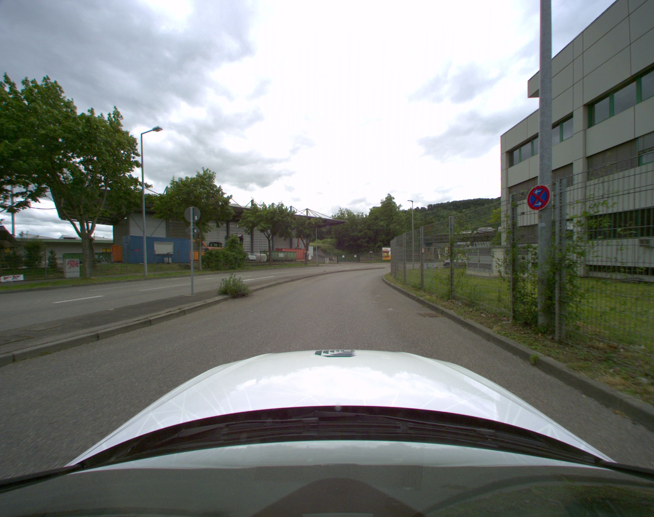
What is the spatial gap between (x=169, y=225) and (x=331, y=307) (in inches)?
1670

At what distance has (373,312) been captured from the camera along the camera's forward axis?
681 centimetres

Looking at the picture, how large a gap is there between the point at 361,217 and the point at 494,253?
6284 cm

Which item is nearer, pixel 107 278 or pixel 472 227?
pixel 472 227

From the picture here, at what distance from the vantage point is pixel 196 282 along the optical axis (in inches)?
619

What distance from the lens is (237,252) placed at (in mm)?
28577

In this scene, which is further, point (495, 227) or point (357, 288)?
point (357, 288)

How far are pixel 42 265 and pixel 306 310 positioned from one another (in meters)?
26.1

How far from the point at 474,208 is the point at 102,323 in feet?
29.2

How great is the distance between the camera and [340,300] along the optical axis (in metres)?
8.77

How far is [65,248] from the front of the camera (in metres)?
66.5

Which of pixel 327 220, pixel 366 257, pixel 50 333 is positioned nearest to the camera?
pixel 50 333

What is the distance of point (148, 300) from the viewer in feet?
29.9

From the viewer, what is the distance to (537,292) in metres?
7.51

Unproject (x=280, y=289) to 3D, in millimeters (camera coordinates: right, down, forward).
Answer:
(-2371, 1513, 11404)

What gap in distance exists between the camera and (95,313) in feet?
20.5

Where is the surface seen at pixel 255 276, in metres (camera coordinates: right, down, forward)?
(-6.06, 1.54, 19.51)

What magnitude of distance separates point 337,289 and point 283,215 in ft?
73.5

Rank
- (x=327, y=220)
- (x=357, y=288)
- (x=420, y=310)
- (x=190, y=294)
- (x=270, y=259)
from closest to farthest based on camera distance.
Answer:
1. (x=420, y=310)
2. (x=190, y=294)
3. (x=357, y=288)
4. (x=270, y=259)
5. (x=327, y=220)

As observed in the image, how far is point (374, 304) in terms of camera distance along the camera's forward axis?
797cm

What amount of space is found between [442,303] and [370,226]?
58.9m

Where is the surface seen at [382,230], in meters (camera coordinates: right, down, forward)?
(12.89, -6.73, 62.06)

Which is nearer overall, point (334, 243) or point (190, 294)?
point (190, 294)
